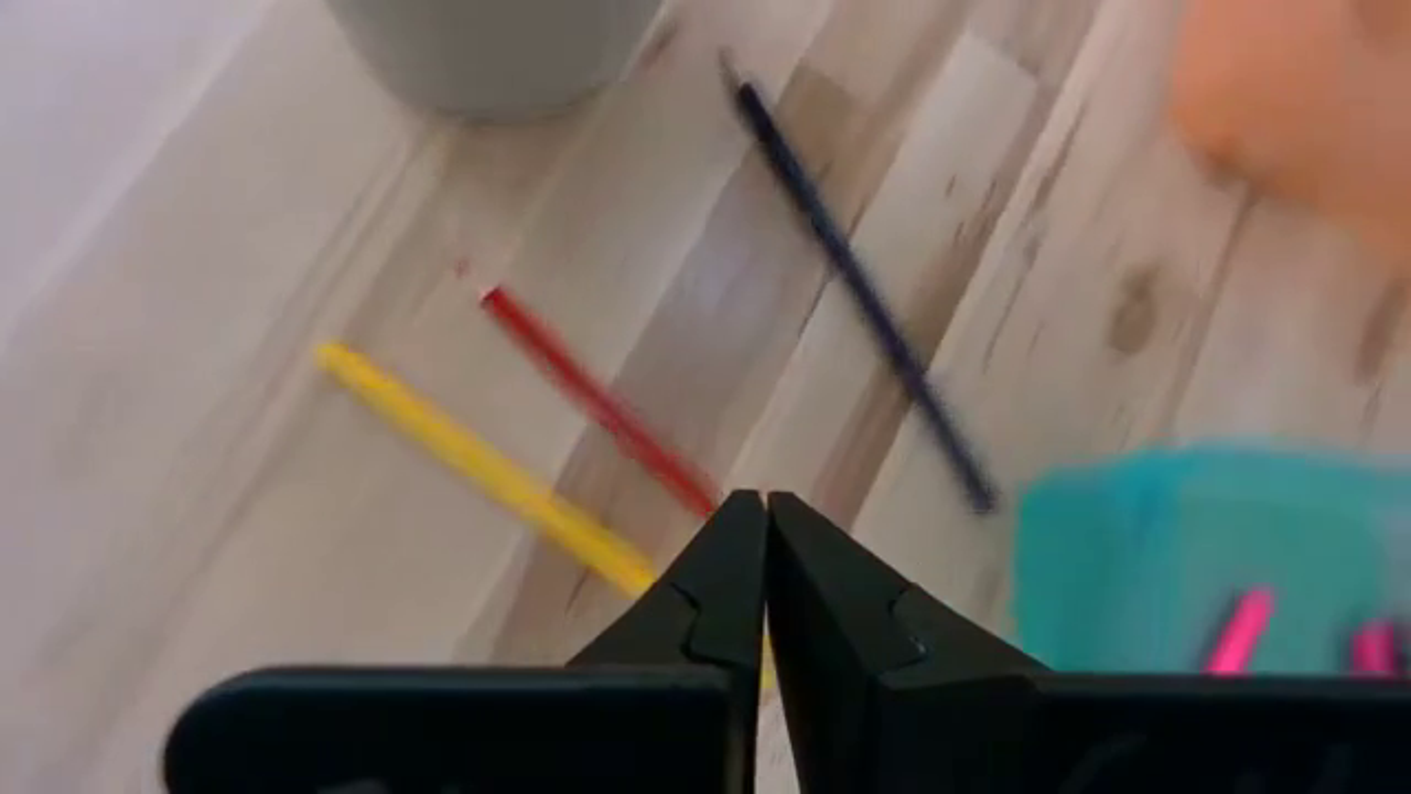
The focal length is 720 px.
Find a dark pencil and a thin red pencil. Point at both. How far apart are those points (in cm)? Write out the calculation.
Dark pencil: pixel (785, 166), depth ≈ 22.9 cm
Thin red pencil: pixel (677, 475), depth ≈ 21.5 cm
Difference in the image plane ≈ 10.3 cm
Depth difference = 22.9 - 21.5 = 1.4 cm
Straight-line distance = √(difference in the image plane² + depth difference²) = √(10.3² + 1.4²) = 10.4 cm
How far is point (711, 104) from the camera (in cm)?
22.6
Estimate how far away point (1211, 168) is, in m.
0.27
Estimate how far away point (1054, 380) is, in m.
0.25
